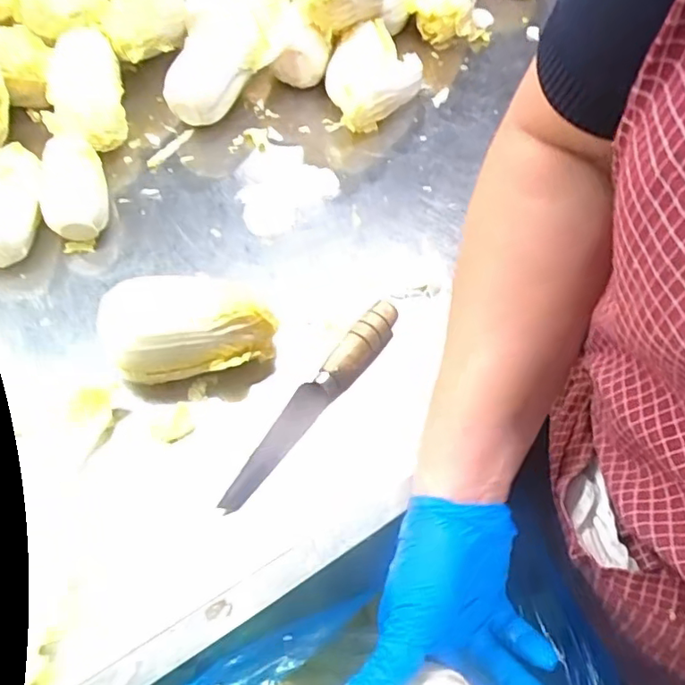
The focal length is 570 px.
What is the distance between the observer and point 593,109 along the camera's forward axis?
0.330 meters

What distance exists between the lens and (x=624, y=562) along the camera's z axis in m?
0.326

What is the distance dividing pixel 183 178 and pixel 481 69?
15.85 inches

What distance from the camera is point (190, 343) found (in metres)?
0.407

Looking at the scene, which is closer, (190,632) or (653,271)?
(653,271)

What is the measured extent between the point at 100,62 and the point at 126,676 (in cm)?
53.7

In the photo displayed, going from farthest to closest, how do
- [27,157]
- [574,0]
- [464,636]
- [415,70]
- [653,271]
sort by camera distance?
[415,70]
[27,157]
[464,636]
[574,0]
[653,271]

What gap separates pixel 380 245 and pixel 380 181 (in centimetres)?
9.0

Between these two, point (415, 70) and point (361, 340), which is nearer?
point (361, 340)

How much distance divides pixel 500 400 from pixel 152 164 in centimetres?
42.9

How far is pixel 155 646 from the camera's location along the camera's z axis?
0.322m

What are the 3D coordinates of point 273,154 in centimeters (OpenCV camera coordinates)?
(-7.2, -19.6, 59.0)

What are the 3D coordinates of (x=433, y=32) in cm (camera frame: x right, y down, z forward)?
(11.2, -38.3, 70.2)

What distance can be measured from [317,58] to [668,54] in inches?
20.39

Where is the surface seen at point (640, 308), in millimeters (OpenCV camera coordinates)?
(115, -13, 218)

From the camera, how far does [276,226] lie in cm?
54.3

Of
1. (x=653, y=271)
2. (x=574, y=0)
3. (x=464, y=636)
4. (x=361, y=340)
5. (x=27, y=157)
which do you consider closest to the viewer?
(x=653, y=271)

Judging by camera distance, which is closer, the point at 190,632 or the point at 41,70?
the point at 190,632

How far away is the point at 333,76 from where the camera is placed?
1.923ft

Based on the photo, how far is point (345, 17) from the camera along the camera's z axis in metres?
0.612

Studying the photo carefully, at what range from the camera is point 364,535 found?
1.193ft

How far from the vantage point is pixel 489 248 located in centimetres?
32.5

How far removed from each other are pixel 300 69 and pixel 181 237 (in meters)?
0.250
